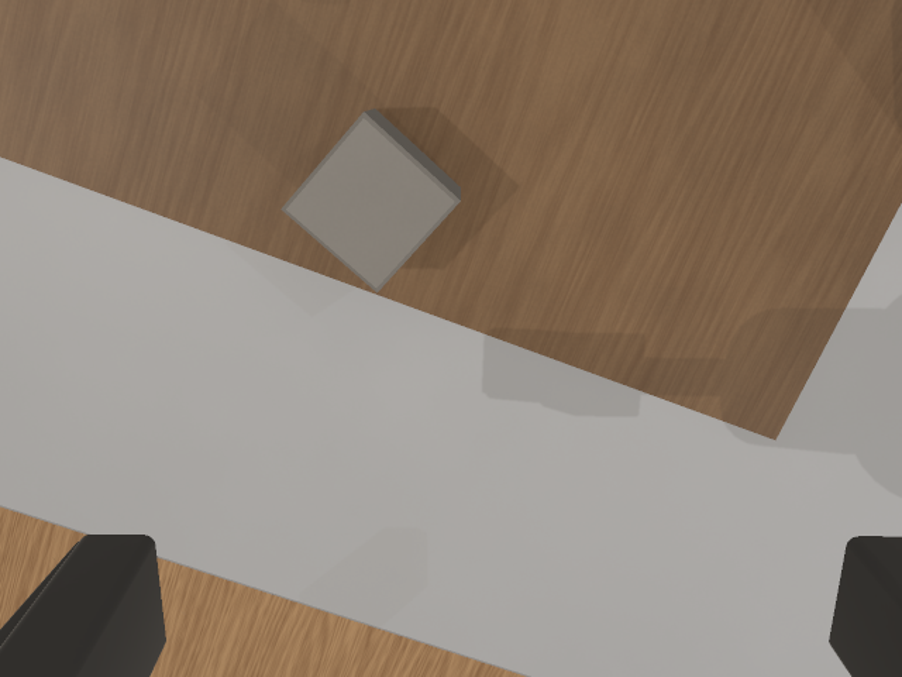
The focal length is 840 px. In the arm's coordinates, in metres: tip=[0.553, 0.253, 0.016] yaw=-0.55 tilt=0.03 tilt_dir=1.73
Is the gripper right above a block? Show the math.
Block: pixel (374, 199)
Where the gripper would land: (481, 356)
Offset right in the picture ≈ -0.027 m
Offset up in the picture ≈ 0.047 m
Picture right, in the arm's axes = (cos(yaw), sin(yaw)) = (cos(-0.55), sin(-0.55)) = (0.853, -0.523)
Picture up, in the arm's axes = (-sin(yaw), cos(yaw)) = (0.523, 0.853)
Move = offset right × picture right + offset up × picture up = -0.027 × (0.853, -0.523) + 0.047 × (0.523, 0.853) = (0.002, 0.054) m
Target = tip + move = (0.553, 0.253) + (0.002, 0.054) = (0.555, 0.307) m
Length of the move = √(0.002² + 0.054²) = 0.054 m
Lined up (within 0.02 m)? 0.054 ≥ 0.02, so no
